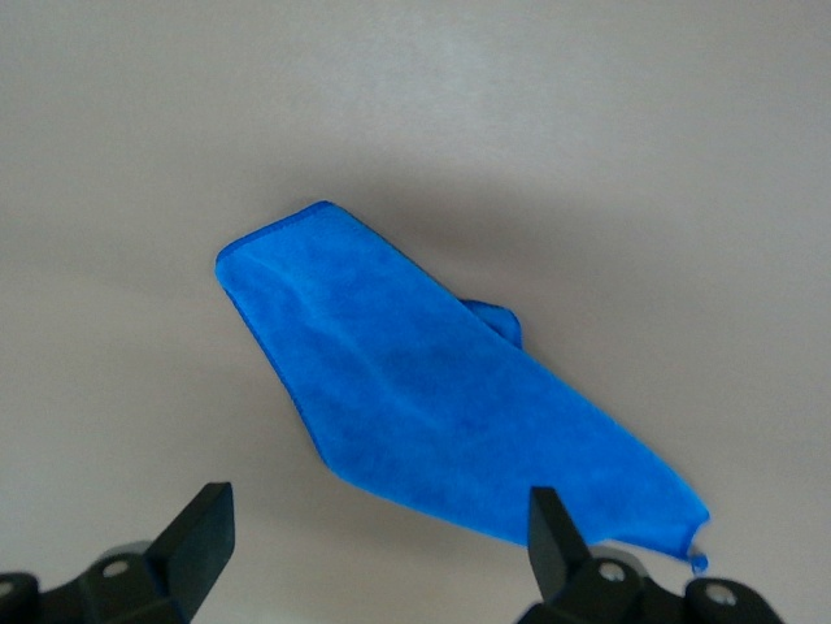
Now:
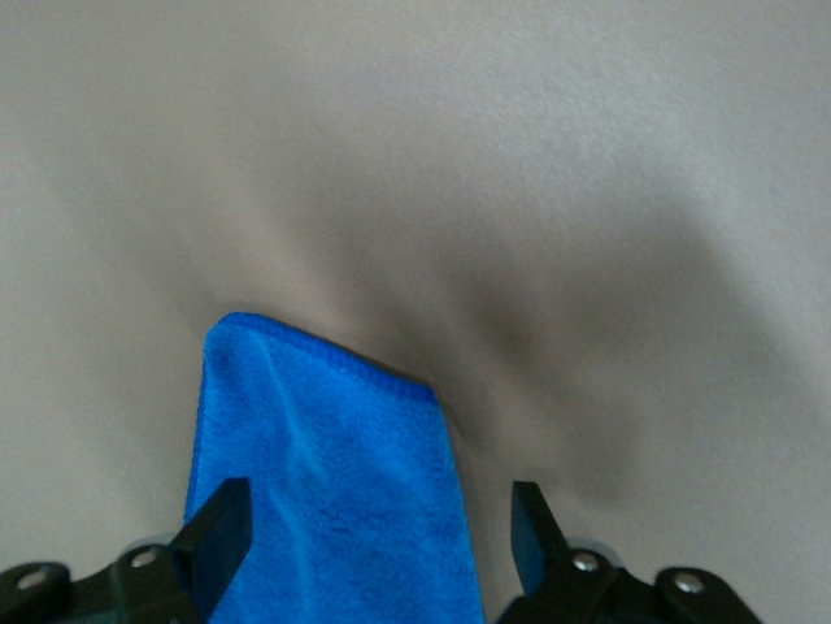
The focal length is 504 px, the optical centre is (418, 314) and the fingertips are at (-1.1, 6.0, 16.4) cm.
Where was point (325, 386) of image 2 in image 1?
[282, 242]
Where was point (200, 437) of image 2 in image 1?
[254, 330]
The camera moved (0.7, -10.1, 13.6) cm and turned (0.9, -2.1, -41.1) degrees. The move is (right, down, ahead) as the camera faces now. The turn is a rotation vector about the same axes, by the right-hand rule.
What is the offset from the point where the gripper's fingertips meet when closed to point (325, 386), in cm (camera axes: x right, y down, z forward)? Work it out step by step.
Match in image 1: (282, 242)
Lens distortion: small
With the camera's turn undone = (282, 242) rotated by (-0.9, 2.1, 41.1) degrees = (378, 185)
Disparity in y = 185 - 386 = -201 px
Pixels from centre = 185 - 314 = -129 px
Depth = (focal length · move down - pixels from centre · move ahead) / disparity = (504 · (-10.1) - (-129) · 13.6) / (-201) = (-5090.4 - (-1754.4)) / (-201) = -3336 / (-201) = 16.6 cm
Right of the camera = (x - centre x) · depth / focal length = (325 - 418) · 16.6 / 504 = -3.1 cm
Down from the camera = (y - centre y) · depth / focal length = (386 - 314) · 16.6 / 504 = 2.4 cm
From the fingertips = (right, down, depth) - fingertips = (-3.1, 2.4, 16.6) - (-1.1, 6.0, 16.4) = (-2.0, -3.6, 0.2) cm
Between the fingers? no
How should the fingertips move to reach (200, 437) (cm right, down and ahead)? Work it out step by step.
Match in image 1: (254, 330)
Lens distortion: small
With the camera's turn undone = (254, 330) rotated by (-0.9, 2.1, 41.1) degrees = (300, 233)
Disparity in y = 233 - 437 = -204 px
Pixels from centre = 233 - 314 = -81 px
Depth = (focal length · move down - pixels from centre · move ahead) / disparity = (504 · (-10.1) - (-81) · 13.6) / (-204) = (-5090.4 - (-1101.6)) / (-204) = -3988.8 / (-204) = 19.6 cm
Right of the camera = (x - centre x) · depth / focal length = (200 - 418) · 19.6 / 504 = -8.5 cm
Down from the camera = (y - centre y) · depth / focal length = (437 - 314) · 19.6 / 504 = 4.8 cm
From the fingertips = (right, down, depth) - fingertips = (-8.5, 4.8, 19.6) - (-1.1, 6.0, 16.4) = (-7.4, -1.2, 3.2) cm
Between the fingers? no
